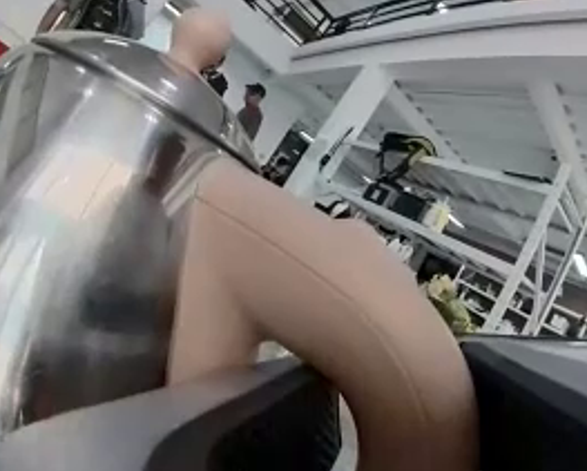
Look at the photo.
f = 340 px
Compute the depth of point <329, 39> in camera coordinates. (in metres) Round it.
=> Approximately 3.82 metres.
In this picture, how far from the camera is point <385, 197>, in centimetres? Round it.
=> Estimated at 239 centimetres.
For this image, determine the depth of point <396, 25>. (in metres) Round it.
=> 2.68 metres from the camera.
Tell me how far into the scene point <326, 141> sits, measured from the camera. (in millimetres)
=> Maybe 2924 millimetres.
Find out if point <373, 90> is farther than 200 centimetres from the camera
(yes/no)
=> Yes.
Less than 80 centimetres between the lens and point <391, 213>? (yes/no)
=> No.
